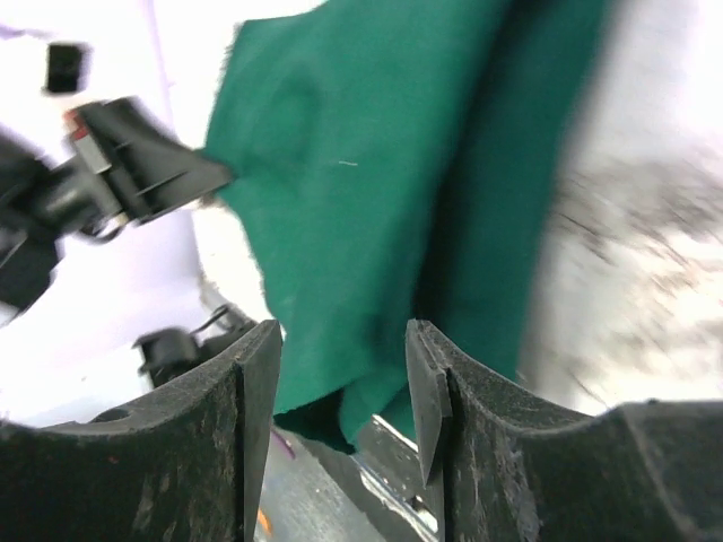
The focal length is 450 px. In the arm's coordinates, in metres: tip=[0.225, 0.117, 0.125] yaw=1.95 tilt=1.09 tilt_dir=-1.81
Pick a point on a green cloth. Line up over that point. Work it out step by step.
Green cloth: at (388, 130)
Spot straight below the gripper: (553, 266)
Error right in the image: about -0.029 m
Error up in the image: about 0.062 m
Image right, in the arm's axes = (cos(yaw), sin(yaw)) = (cos(1.95), sin(1.95)) = (-0.370, 0.929)
Image up, in the arm's axes = (-sin(yaw), cos(yaw)) = (-0.929, -0.370)
Move = error right * image right + error up * image up = -0.029 * (-0.370, 0.929) + 0.062 * (-0.929, -0.370) = (-0.047, -0.050) m
Target = tip + move = (0.225, 0.117) + (-0.047, -0.050) = (0.178, 0.067) m
Length of the move = sqrt((-0.047)^2 + (-0.050)^2) = 0.069 m
Already lined up (within 0.02 m)? 0.069 >= 0.02, so no
